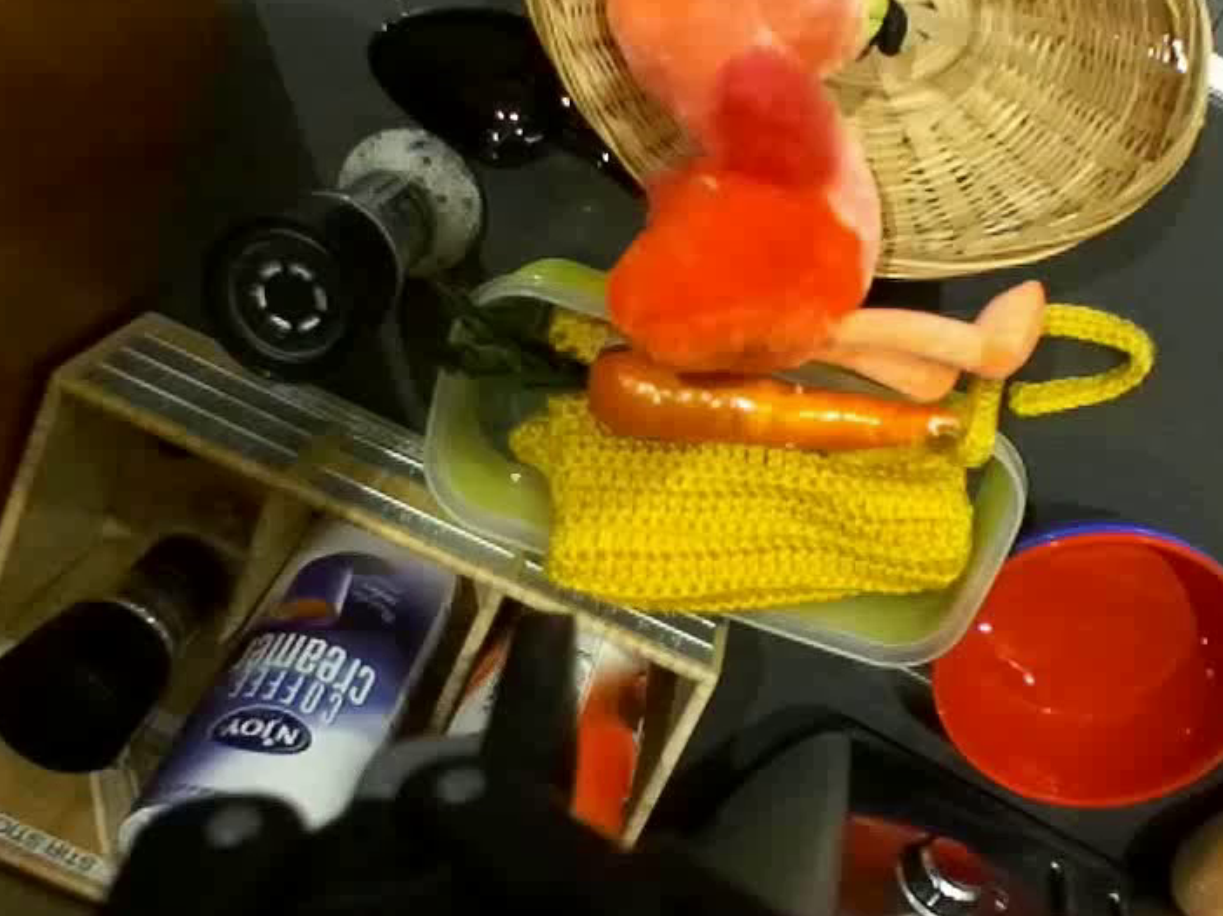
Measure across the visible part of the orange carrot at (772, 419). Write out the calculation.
Physical size ≈ 12.1 cm
Edges: (590, 385), (906, 445)
Size in pixels = √((906 - 590)² + (445 - 385)²) = 322 px
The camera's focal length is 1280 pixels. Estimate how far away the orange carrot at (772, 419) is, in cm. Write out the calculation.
Depth = focal length · physical size / size in pixels = 1280 · 12.1 / 322 = 48.1 cm
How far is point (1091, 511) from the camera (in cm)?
57.1
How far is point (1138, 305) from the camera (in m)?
0.527
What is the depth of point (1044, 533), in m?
0.543
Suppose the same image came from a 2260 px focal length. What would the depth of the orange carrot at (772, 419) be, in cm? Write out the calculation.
Depth = focal length · physical size / size in pixels = 2260 · 12.1 / 322 = 84.9 cm
